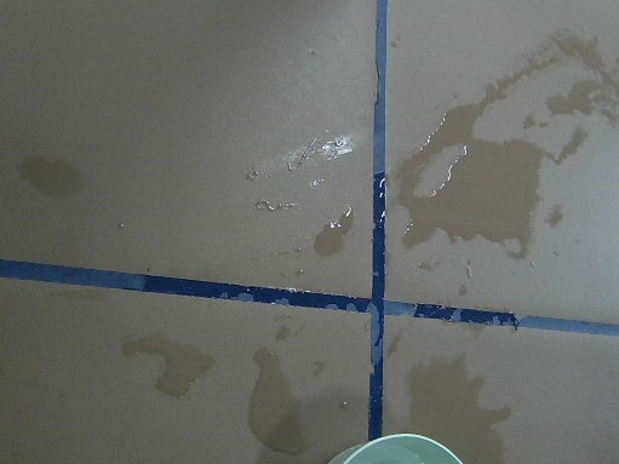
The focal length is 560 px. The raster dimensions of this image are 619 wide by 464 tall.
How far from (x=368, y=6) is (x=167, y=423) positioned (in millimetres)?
345

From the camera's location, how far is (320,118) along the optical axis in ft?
1.367

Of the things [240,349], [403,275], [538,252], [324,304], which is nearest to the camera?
[240,349]

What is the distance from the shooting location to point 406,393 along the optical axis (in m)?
0.398

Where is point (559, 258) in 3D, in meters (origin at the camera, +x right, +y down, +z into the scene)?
(0.215, 0.023, 0.478)

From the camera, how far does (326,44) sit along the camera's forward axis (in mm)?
432

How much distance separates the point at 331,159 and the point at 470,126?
138 mm

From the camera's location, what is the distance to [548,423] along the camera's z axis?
439mm

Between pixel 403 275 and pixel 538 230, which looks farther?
pixel 538 230

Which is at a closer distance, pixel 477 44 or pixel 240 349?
pixel 240 349

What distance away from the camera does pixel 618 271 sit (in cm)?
50.2

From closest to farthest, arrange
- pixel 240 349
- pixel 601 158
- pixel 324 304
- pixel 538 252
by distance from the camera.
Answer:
1. pixel 240 349
2. pixel 324 304
3. pixel 538 252
4. pixel 601 158

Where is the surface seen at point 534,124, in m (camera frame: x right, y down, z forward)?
(0.203, -0.097, 0.500)

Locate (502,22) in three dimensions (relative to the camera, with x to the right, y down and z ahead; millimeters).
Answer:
(177, -193, 510)

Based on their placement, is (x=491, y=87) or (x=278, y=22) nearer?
(x=278, y=22)

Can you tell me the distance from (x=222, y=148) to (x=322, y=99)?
0.089 metres

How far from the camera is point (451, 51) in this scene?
0.479 m

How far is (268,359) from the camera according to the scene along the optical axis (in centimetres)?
36.6

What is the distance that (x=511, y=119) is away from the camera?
490mm

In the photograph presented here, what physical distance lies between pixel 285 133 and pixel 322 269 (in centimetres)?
10.1

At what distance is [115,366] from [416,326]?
0.207 meters

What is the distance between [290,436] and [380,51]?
0.979ft

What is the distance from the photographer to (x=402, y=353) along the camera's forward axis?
0.404 m
